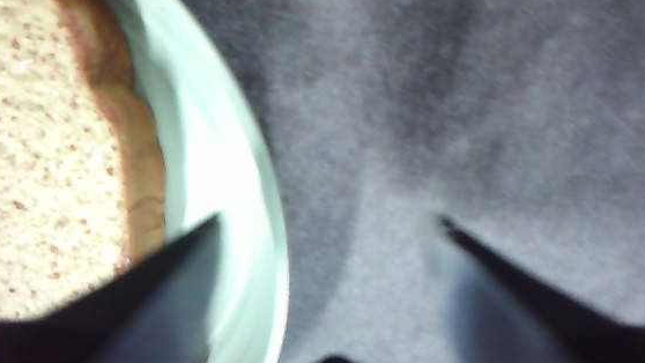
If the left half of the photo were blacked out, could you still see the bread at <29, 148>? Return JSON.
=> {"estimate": "no"}
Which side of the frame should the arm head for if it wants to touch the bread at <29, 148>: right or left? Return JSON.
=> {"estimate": "left"}
